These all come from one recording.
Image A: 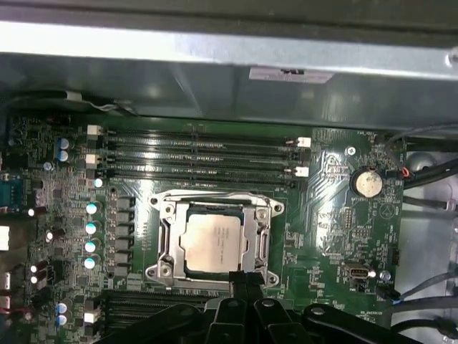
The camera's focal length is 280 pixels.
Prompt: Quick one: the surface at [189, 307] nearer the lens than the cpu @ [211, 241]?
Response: yes

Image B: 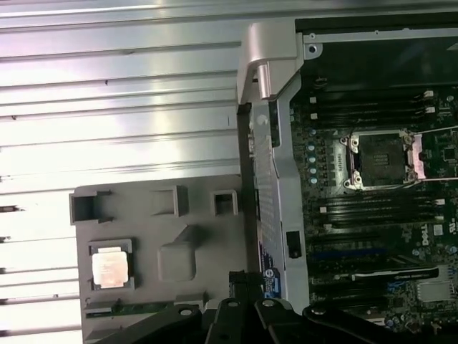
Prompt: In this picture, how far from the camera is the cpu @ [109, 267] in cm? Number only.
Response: 34.4

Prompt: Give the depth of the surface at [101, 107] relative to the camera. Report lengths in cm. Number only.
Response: 37.3

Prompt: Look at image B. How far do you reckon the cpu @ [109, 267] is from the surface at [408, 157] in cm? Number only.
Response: 39.9

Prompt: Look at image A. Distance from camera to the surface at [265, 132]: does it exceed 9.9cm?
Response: yes

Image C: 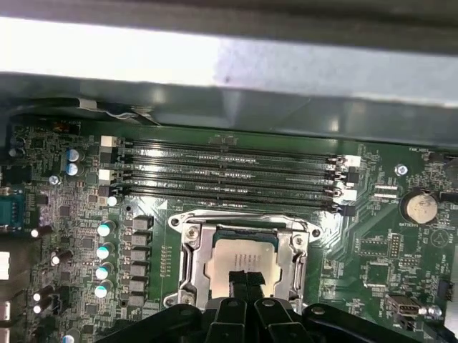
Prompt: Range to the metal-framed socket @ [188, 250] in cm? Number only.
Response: 18.8

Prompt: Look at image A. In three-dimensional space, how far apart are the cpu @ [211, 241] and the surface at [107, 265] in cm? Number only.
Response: 8.5

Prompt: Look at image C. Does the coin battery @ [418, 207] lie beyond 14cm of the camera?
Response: yes

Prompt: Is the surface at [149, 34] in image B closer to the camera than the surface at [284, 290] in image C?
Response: no

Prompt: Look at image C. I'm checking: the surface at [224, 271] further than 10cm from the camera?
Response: yes

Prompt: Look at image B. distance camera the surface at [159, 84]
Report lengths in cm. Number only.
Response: 37.6

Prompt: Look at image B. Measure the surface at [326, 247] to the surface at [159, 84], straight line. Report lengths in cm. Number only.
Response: 30.3

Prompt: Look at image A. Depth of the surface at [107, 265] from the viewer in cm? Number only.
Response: 22.1

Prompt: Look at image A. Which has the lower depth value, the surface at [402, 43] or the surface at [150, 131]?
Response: surface at [402, 43]

